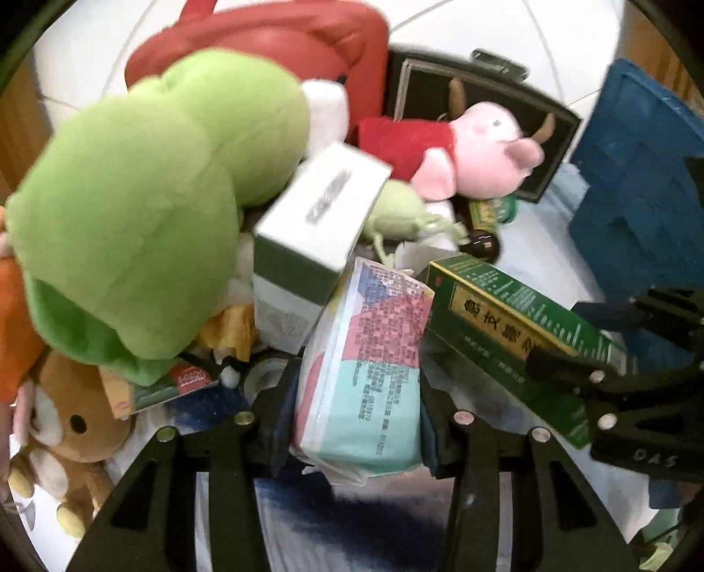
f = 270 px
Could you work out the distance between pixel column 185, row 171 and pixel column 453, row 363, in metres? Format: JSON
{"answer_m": 0.228}

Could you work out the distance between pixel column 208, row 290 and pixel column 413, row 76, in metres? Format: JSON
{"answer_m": 0.283}

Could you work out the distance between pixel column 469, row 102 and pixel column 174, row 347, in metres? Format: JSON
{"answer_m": 0.349}

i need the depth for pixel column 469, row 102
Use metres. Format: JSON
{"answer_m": 0.223}

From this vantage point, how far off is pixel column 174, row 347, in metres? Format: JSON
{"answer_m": 0.122}

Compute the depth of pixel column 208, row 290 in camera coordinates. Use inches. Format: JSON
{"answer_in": 4.9}

